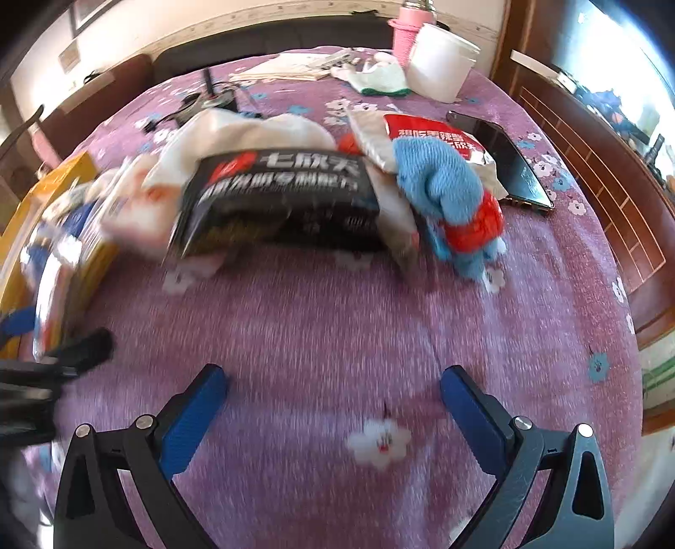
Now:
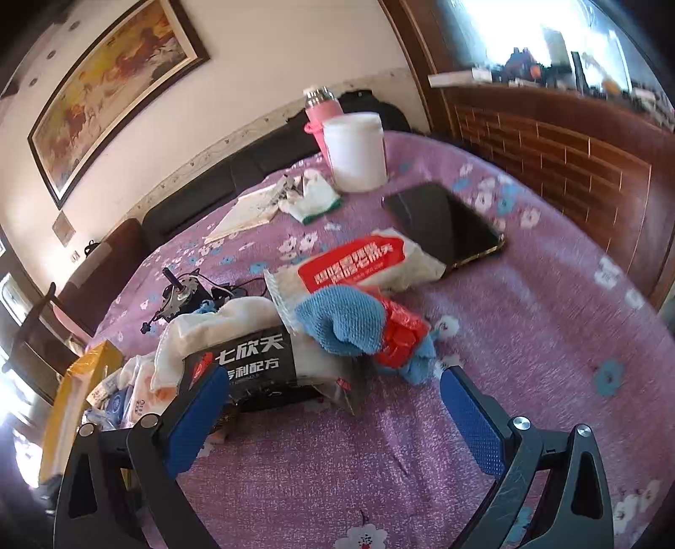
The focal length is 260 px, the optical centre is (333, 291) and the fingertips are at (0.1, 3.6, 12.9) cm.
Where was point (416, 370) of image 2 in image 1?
[475, 264]
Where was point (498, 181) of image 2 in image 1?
[559, 163]
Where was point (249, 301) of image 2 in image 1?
[308, 124]
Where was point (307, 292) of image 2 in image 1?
[391, 139]
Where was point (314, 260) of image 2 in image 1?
[403, 116]
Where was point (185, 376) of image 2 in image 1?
[197, 178]
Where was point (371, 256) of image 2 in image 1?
[456, 144]
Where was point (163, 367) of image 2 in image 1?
[170, 161]
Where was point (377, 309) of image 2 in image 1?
[478, 187]
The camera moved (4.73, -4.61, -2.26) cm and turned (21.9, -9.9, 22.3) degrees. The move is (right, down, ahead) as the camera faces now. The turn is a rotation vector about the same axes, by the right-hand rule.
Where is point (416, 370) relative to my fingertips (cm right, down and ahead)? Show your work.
Match in image 1: (475, 264)
Lens distortion: large, but it mostly cancels out here
Without the rotation = (475, 264) rotated by (-21.9, 9.9, -22.3) degrees = (534, 297)
Shift in x = 534 − 416 = 118 px
Pixels from centre = 534 − 333 = 201 px
Depth = (focal length × move right − pixels from centre × move ahead) / shift = (260 × 4.73 − 201 × (-2.26)) / 118 = (1229.8 − (-454.26)) / 118 = 1684.06 / 118 = 14.3 cm
Right of the camera ≈ 4.9 cm
Down from the camera ≈ 4.7 cm
Offset = (right, down, depth) − fingertips = (4.9, 4.7, 14.3) − (0.1, 3.6, 12.9) = (4.8, 1.1, 1.4) cm
Between the fingers? maybe
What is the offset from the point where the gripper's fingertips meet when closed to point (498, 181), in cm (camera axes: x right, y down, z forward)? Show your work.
Match in image 1: (559, 163)
Lens distortion: too large to triangulate
Estimated depth ≈ 21.7 cm
Right of the camera ≈ 17.5 cm
Down from the camera ≈ -11.7 cm
Offset = (right, down, depth) − fingertips = (17.5, -11.7, 21.7) − (0.1, 3.6, 12.9) = (17.4, -15.3, 8.8) cm
Between the fingers? no
